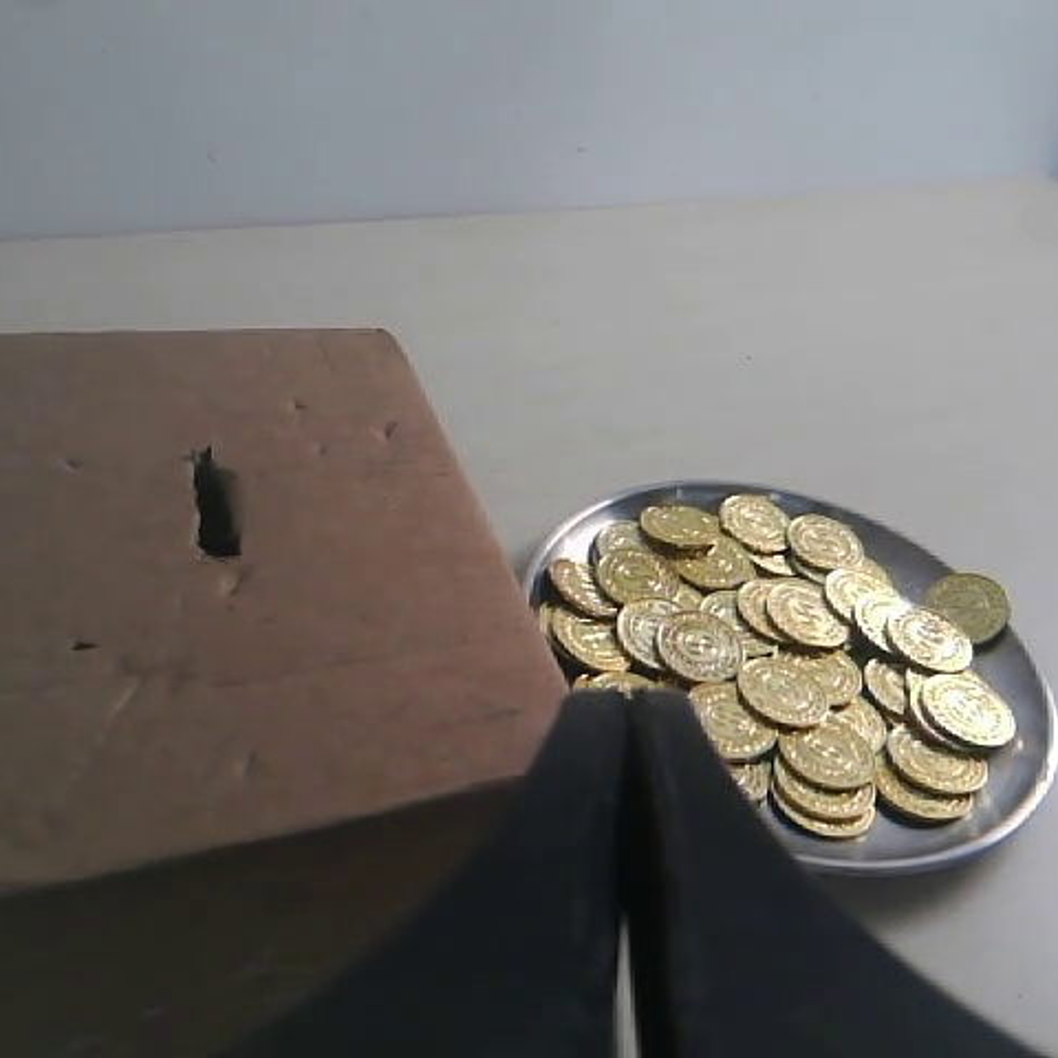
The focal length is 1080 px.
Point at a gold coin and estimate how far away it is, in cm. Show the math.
Pixel: (970, 600)
Edges: (942, 579), (1003, 627)
Span in pixels = √((1003 − 942)² + (627 − 579)²) = 78 px
Real span ≈ 3.2 cm
Depth = focal length × real span / span in pixels = 1080 × 3.2 / 78 = 44.3 cm
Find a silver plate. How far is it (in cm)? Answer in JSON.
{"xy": [1019, 772], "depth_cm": 38.3}
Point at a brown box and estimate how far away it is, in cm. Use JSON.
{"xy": [206, 770], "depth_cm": 20.2}
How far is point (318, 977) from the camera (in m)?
0.21
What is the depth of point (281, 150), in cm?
64.7
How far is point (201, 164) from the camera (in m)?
0.63
